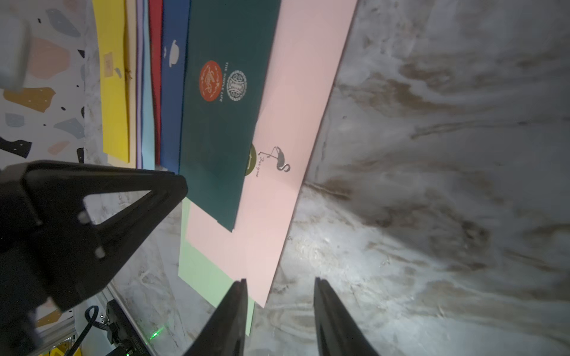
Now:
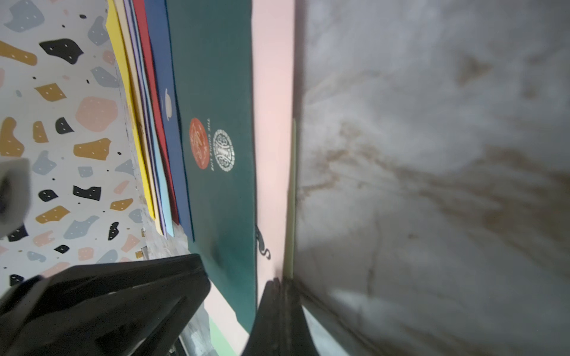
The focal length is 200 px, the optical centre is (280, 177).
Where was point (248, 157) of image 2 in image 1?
[257, 85]
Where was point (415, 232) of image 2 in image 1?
[345, 113]
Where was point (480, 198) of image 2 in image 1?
[367, 92]
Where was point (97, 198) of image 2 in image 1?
[24, 154]
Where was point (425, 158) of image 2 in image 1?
[351, 78]
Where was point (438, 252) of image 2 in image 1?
[353, 120]
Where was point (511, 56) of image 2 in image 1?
[377, 39]
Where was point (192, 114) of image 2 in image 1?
[208, 58]
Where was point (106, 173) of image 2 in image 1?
[42, 127]
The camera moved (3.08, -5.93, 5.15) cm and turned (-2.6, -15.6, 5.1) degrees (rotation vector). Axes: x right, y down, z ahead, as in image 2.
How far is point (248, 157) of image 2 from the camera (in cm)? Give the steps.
Match in image 1: (257, 85)
Lens distortion: small, but non-square pixels can throw off triangulation
Estimated depth ≈ 8.9 cm
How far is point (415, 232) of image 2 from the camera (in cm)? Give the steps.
Match in image 1: (345, 113)
Lens distortion: small
Corrected for the turn = (345, 113) rotated by (2.6, 15.6, -5.1) degrees = (407, 84)
Parallax in y = 84 − 232 = -148 px
Pixels from centre = 84 − 177 = -93 px
Depth = (focal length × move down − pixels from centre × move ahead) / parallax = (200 × (-5.93) − (-93) × 5.15) / (-148) = (-1186 − (-478.95)) / (-148) = -707.05 / (-148) = 4.8 cm
